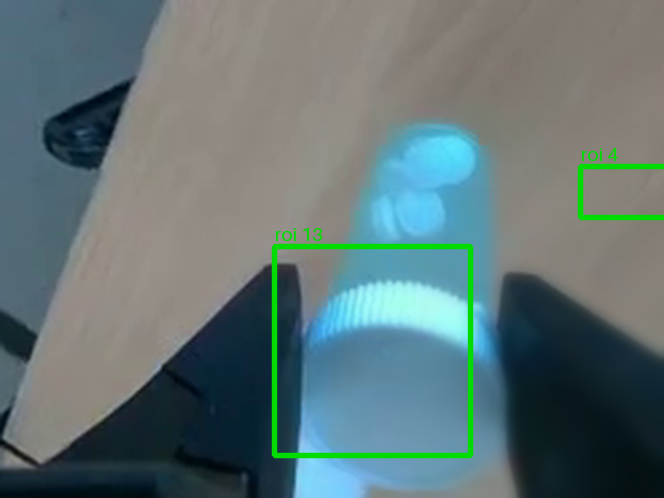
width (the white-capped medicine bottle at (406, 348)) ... 18 millimeters
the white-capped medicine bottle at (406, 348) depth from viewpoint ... 92 millimeters
